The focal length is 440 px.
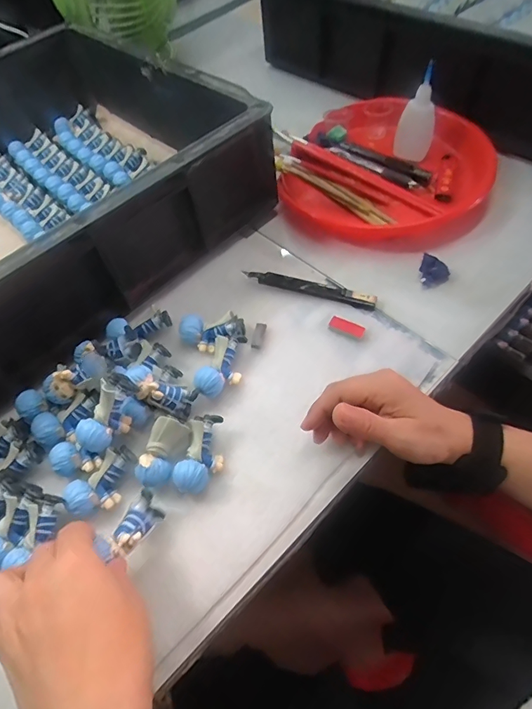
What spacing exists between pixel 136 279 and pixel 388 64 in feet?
1.36

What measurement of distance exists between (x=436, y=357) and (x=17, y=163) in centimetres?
59.3

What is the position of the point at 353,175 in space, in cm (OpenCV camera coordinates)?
(10.7, -21.9, 53.3)

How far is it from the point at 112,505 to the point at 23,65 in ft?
2.03

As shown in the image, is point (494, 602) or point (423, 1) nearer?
point (494, 602)

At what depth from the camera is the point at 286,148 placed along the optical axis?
0.58 m

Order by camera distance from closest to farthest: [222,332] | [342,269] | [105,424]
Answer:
[105,424]
[222,332]
[342,269]

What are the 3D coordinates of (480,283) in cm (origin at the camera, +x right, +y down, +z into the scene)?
(22.3, -7.4, 45.3)

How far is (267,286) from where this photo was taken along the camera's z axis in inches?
17.73

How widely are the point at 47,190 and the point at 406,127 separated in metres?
0.46

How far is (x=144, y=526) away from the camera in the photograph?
12.48 inches

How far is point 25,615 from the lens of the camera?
21.4 cm

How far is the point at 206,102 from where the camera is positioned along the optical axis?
1.579ft

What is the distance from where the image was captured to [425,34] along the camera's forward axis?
485 millimetres

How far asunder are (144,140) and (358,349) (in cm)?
45.5

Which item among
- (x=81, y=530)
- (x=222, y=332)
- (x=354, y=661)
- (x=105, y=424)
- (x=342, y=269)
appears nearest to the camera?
(x=81, y=530)

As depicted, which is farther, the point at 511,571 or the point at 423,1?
the point at 423,1

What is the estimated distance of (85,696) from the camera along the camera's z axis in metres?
0.19

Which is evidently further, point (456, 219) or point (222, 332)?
point (456, 219)

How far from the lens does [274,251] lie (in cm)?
50.0

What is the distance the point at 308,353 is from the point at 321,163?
0.28 metres

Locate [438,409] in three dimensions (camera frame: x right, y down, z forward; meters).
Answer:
(0.131, 0.042, 0.331)

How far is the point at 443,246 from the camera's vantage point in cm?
47.1
